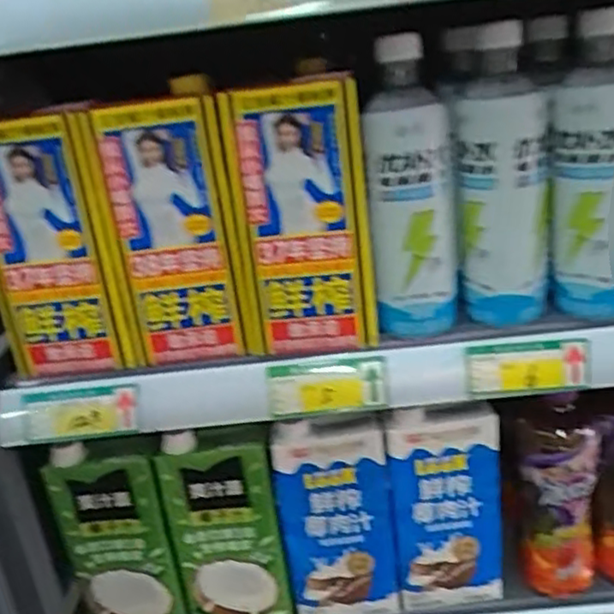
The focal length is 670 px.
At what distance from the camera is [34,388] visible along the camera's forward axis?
526 mm

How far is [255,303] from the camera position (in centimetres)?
51.5

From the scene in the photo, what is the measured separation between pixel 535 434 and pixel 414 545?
15.2cm

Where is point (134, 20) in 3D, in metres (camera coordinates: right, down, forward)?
(-0.097, -0.161, 0.377)

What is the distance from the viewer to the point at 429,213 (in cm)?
48.1

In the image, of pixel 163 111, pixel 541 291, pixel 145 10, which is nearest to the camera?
pixel 145 10

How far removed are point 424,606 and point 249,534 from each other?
0.184m

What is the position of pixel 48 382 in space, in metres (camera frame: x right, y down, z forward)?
(-0.204, 0.059, 0.528)

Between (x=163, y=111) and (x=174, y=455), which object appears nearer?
(x=163, y=111)

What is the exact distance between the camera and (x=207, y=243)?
494 mm

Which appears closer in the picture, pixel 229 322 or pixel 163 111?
pixel 163 111

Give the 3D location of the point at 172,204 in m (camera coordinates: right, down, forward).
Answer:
(-0.097, -0.074, 0.485)

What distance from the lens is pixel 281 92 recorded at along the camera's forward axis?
44.1 cm

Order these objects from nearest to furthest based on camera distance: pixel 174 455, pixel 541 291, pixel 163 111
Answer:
pixel 163 111
pixel 541 291
pixel 174 455

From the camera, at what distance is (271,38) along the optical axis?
407 millimetres

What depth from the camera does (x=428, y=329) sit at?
519 mm

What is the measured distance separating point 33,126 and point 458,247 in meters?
0.320

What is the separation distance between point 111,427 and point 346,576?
260mm

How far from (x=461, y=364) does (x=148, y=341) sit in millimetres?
246

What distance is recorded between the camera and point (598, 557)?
619 millimetres

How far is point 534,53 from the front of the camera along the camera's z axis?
48.5cm

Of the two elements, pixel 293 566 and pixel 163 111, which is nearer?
pixel 163 111

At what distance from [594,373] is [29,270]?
0.435 metres
